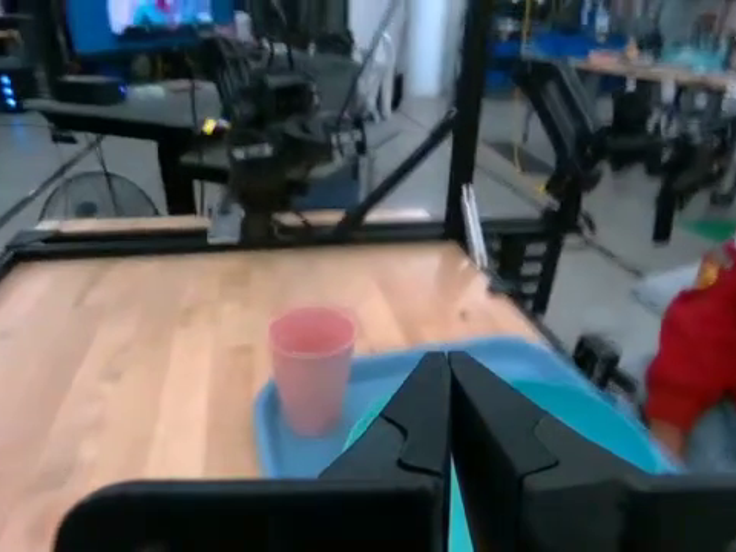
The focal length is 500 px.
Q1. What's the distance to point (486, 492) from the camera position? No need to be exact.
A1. Its depth is about 7 centimetres.

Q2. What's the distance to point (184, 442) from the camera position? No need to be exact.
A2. Its depth is about 46 centimetres.

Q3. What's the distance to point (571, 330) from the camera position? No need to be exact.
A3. Its depth is about 211 centimetres.

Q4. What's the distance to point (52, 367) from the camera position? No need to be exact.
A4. Its depth is about 55 centimetres.

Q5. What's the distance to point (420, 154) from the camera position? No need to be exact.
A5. Its depth is about 82 centimetres.

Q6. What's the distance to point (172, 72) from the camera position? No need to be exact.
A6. Its depth is about 151 centimetres.

